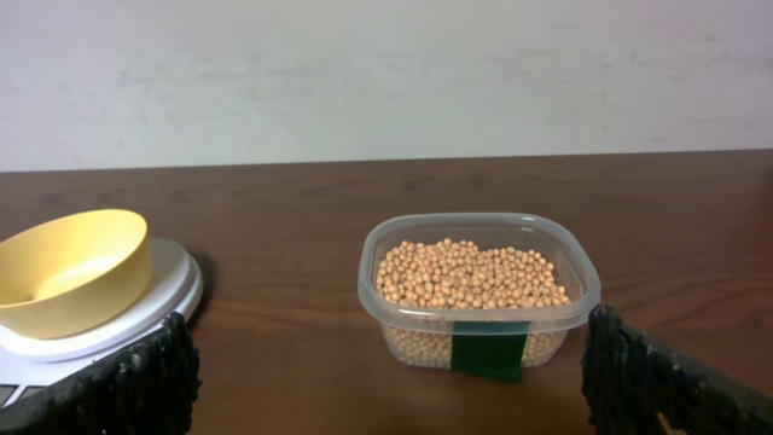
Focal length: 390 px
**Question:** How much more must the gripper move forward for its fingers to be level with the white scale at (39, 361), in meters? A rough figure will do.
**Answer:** Around 0.13 meters to go.

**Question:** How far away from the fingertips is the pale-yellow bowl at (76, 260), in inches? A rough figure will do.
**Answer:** 14 inches, roughly.

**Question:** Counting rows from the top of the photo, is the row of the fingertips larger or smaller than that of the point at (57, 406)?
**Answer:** The row number is smaller for the fingertips.

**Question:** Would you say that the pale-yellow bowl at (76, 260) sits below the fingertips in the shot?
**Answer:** No.

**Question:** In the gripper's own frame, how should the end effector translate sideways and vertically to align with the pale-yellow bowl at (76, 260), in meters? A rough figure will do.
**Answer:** The gripper should go 0.27 meters left and 0.10 meters down.

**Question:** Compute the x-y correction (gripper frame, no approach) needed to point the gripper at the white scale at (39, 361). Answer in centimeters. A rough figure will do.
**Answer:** To line the gripper up with the white scale at (39, 361) in its own frame, it should move 24 centimeters left and 14 centimeters down.

